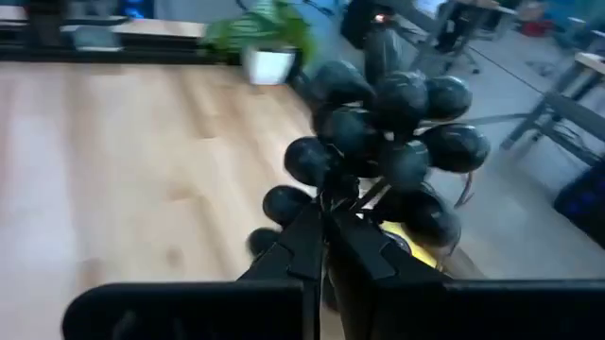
Tell me which of the surface at (x=233, y=223) and the surface at (x=530, y=180) sits nearer to the lens.
The surface at (x=233, y=223).
What's the camera depth reading for the surface at (x=597, y=155)?
2280 millimetres.
How far does the surface at (x=507, y=268) lie from the point of view of this shot?
1613 millimetres.
how far away is the surface at (x=597, y=155) from the surface at (x=162, y=270)
3092 millimetres.
What distance is the surface at (x=162, y=270) from the camera at?
280 millimetres.
Determine whether the surface at (x=45, y=193) or the surface at (x=138, y=161) is closer to the camera.
The surface at (x=45, y=193).
I need the actual distance from the surface at (x=507, y=268) to the surface at (x=138, y=161), not the on-screen one.
1875 millimetres.
